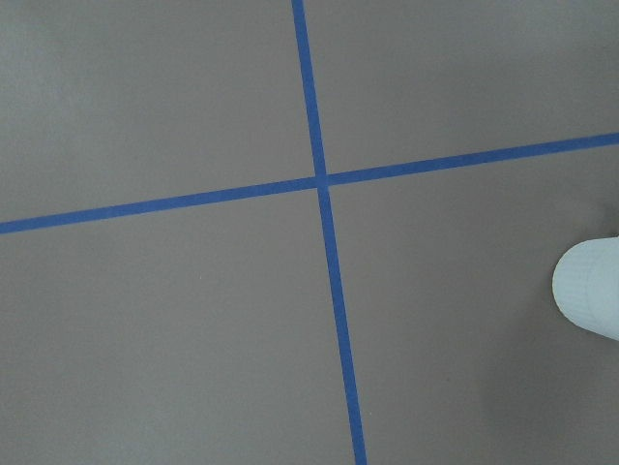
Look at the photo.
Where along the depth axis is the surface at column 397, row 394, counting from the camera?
15.3 inches

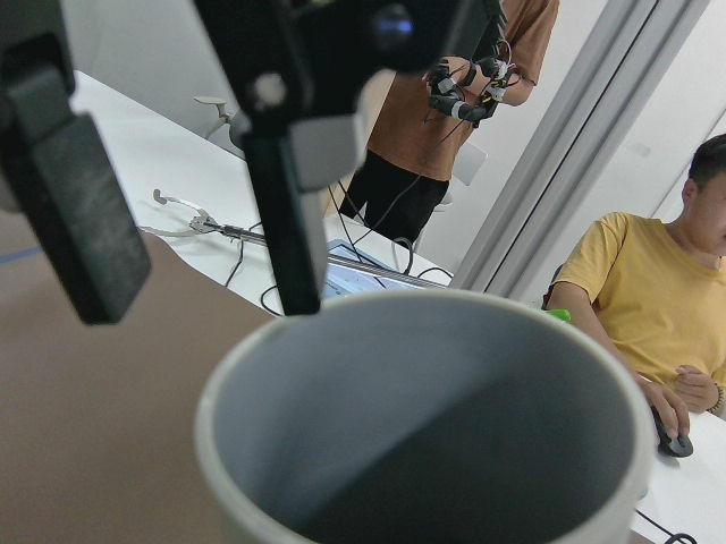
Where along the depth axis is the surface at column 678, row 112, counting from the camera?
79.9 inches

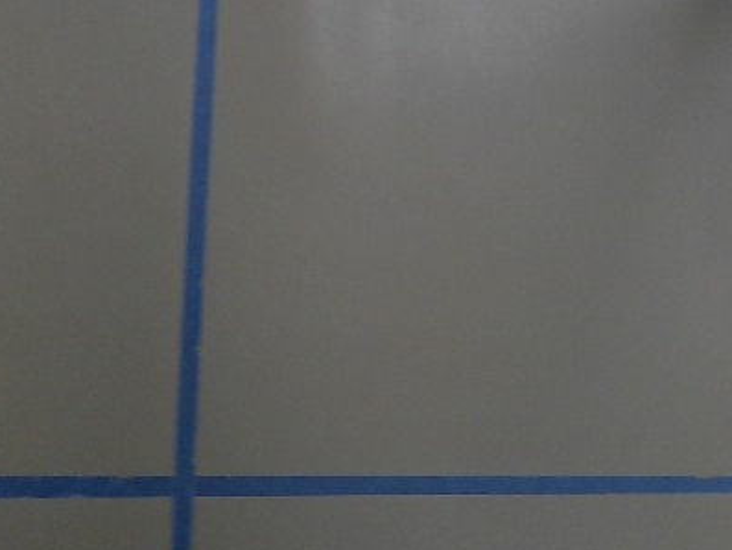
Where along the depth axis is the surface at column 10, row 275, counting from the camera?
16.1 inches

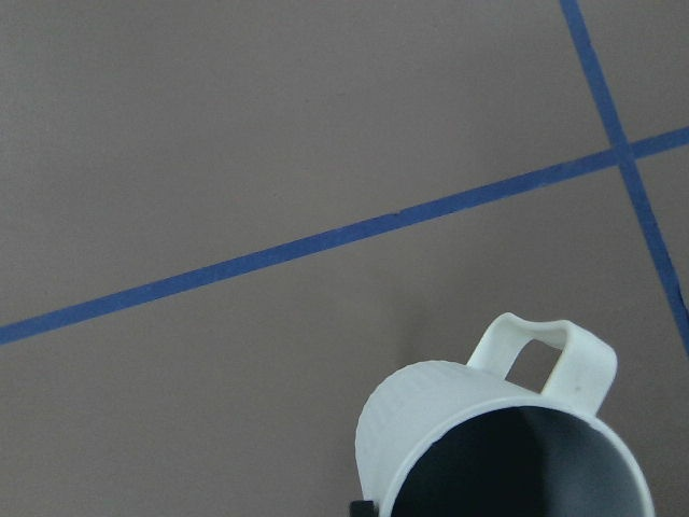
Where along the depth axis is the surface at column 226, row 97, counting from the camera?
11.5 inches

